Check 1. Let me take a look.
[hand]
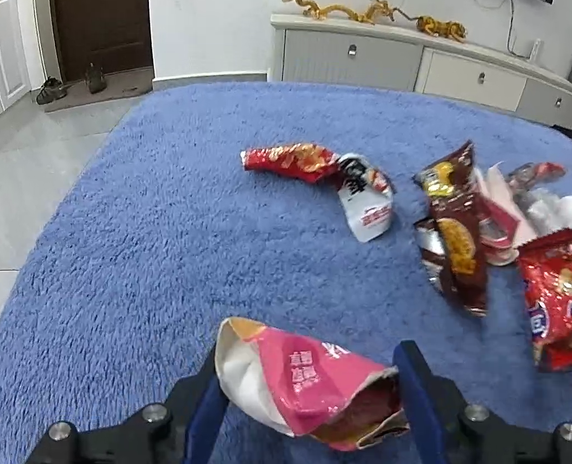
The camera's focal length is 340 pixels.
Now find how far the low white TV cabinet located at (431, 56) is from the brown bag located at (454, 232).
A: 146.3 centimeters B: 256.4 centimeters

A

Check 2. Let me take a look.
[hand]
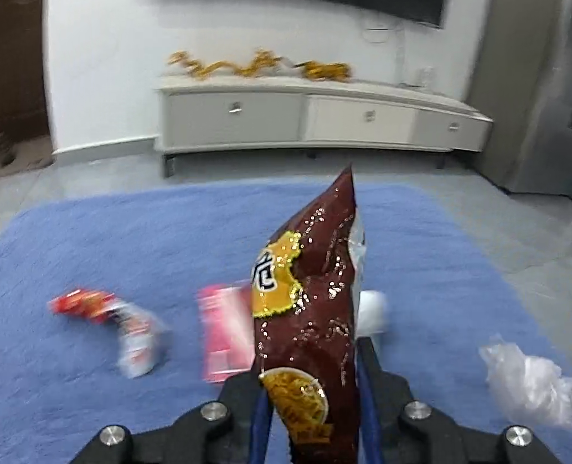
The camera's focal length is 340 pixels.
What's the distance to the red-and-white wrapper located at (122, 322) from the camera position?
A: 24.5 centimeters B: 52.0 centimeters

A

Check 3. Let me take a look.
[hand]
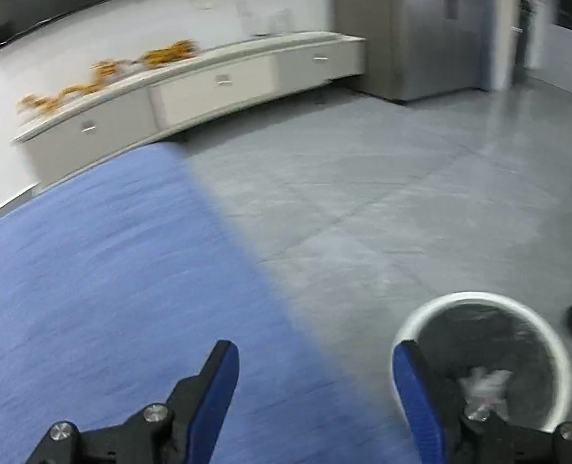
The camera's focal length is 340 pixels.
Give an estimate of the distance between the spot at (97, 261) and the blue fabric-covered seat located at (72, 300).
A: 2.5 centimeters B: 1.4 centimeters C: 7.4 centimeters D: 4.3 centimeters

D

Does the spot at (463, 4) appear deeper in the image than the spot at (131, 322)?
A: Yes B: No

A

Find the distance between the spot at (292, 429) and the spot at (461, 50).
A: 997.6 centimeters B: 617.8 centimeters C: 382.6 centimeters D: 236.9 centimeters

D

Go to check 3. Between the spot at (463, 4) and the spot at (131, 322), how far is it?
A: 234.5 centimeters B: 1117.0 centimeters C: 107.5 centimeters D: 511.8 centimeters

A

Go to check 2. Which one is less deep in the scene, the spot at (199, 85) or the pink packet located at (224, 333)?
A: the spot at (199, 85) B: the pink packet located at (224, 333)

B

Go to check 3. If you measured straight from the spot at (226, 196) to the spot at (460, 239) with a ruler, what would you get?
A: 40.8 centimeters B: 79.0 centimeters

B

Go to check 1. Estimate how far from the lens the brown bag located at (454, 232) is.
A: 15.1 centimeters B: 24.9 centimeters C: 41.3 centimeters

A

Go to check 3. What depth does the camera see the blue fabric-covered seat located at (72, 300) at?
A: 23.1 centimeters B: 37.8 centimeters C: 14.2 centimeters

A

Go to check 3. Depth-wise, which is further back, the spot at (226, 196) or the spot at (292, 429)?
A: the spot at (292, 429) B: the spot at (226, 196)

B

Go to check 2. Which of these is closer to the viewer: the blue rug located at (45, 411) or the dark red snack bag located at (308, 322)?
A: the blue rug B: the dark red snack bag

B

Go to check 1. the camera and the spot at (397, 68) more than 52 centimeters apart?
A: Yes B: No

A

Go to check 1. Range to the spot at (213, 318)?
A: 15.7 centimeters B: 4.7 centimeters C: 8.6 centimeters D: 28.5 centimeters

A

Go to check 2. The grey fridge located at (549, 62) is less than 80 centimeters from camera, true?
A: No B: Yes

A

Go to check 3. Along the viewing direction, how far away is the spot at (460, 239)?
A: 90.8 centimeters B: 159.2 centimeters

A

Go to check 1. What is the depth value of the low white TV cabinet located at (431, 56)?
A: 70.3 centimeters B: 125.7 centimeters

B

